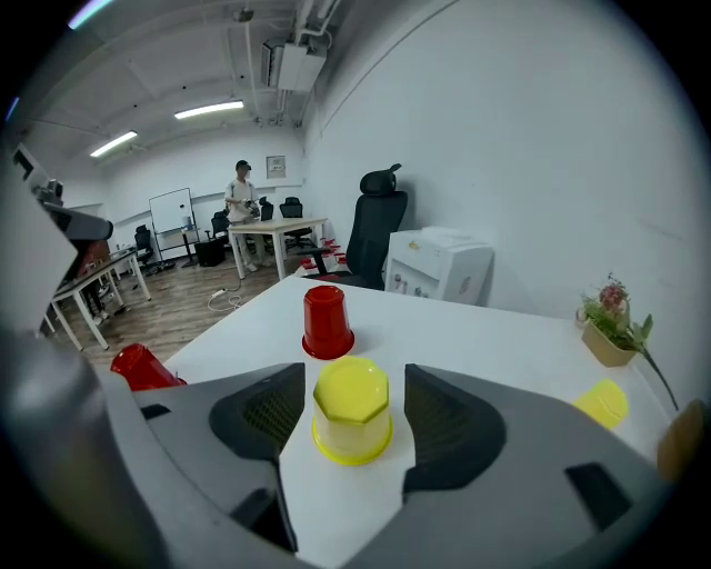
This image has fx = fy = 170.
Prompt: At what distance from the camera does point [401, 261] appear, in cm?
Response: 62

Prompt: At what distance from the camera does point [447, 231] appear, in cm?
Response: 59

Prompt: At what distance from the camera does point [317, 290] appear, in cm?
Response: 21

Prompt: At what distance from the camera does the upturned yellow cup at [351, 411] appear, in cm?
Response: 8

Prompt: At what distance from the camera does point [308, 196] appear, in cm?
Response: 355

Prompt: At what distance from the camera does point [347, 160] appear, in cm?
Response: 154

